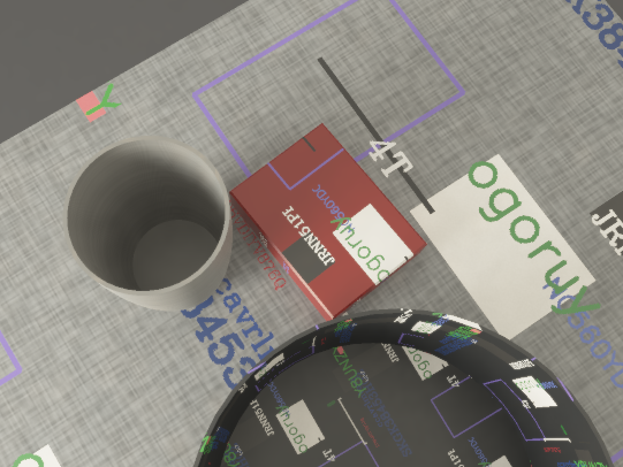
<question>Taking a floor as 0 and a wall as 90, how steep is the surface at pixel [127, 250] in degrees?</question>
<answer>80</answer>
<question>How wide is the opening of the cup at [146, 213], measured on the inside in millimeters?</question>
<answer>48</answer>
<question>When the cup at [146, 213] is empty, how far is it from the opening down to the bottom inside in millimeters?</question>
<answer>68</answer>
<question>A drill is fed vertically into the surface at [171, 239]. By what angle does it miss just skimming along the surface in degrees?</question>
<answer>90</answer>
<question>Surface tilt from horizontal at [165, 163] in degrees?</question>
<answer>88</answer>
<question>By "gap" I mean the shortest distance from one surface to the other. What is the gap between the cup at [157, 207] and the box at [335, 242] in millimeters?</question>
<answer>10</answer>
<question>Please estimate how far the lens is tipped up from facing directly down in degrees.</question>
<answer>15</answer>
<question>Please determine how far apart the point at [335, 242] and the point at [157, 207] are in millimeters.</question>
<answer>70</answer>
